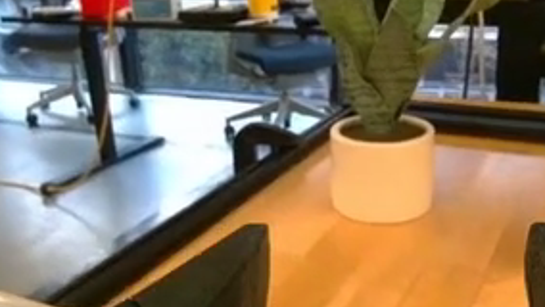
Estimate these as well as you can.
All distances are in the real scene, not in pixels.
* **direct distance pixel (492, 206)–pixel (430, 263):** 0.13 m
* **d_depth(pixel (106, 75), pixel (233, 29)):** 0.90 m
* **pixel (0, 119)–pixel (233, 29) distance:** 2.45 m
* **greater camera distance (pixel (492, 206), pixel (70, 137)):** Pixel (70, 137)
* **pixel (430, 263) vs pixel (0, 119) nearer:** Pixel (430, 263)
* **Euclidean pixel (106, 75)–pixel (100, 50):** 0.13 m
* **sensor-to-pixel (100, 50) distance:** 2.99 m
